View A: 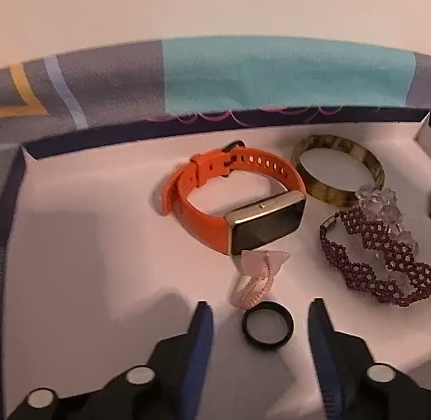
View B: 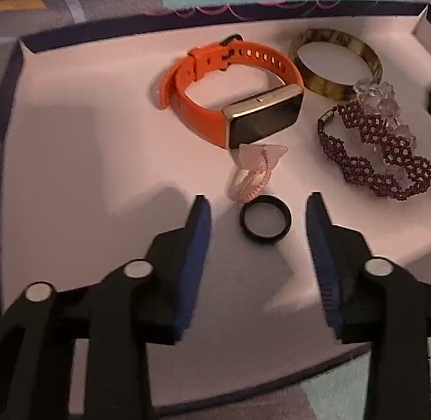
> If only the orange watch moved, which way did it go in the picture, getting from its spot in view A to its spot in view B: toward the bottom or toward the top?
toward the top
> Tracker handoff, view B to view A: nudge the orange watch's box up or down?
down
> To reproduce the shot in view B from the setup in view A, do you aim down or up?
down
